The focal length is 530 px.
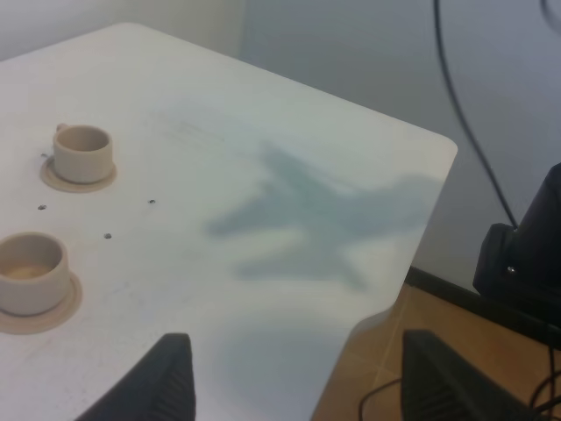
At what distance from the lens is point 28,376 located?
333 mm

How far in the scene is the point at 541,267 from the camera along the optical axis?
46.4cm

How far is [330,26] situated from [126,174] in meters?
0.695

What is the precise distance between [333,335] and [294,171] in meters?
0.222

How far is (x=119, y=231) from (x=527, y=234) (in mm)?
356

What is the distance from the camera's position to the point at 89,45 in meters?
0.730

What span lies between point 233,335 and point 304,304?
68mm

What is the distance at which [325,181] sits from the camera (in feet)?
1.900

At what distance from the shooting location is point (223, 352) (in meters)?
0.377

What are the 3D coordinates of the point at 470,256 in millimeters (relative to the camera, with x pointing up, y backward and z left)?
(-113, -1250, -444)

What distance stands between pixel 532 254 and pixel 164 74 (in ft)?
1.613

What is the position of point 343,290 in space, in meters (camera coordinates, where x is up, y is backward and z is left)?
(-0.070, -0.450, -0.054)

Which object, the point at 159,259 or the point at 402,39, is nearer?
the point at 159,259

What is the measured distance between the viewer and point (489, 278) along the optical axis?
485 mm

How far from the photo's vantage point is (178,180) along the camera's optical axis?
527 mm

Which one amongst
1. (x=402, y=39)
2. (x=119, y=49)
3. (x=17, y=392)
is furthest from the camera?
(x=402, y=39)

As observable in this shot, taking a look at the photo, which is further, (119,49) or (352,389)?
(352,389)

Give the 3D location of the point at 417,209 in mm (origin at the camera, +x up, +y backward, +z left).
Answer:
(-1, -570, -147)

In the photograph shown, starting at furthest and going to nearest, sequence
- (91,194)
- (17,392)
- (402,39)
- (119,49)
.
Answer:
(402,39)
(119,49)
(91,194)
(17,392)

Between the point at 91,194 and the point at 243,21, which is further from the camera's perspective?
the point at 243,21

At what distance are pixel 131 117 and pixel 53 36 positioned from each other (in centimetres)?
25.4

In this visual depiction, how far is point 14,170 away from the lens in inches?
19.21

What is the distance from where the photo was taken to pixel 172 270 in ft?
1.409
